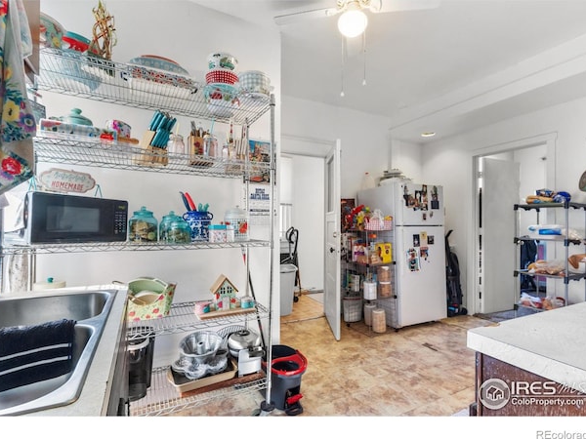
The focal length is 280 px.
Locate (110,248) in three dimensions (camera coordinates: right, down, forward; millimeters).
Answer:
(-1047, 165, 1574)

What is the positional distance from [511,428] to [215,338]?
1553mm

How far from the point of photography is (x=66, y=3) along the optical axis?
5.20ft

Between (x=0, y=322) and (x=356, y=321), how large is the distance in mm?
3272

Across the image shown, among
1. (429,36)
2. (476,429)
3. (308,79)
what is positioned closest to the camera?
(476,429)

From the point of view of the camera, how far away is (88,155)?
1.54 metres

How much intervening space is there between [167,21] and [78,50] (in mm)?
761

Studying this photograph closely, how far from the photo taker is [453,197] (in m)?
3.91

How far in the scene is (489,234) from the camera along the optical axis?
3.74 meters

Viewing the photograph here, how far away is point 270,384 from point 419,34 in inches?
112

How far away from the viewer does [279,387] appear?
1727 mm

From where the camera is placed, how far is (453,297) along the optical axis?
12.2 feet

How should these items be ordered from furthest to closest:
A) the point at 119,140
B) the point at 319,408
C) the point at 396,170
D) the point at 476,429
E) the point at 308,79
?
1. the point at 396,170
2. the point at 308,79
3. the point at 319,408
4. the point at 119,140
5. the point at 476,429

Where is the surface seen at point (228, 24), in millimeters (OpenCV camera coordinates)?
(-477, -1426, 2029)

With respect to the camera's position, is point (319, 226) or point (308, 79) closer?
point (308, 79)

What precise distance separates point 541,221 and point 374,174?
331cm

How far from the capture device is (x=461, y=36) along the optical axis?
91.1 inches

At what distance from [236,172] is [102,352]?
139cm

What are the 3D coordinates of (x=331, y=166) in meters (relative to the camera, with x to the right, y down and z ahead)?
(0.45, -0.63, 3.30)

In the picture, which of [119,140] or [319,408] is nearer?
[119,140]

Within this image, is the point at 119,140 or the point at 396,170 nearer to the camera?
the point at 119,140

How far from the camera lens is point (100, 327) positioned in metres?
0.75

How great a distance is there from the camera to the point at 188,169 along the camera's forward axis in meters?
1.83
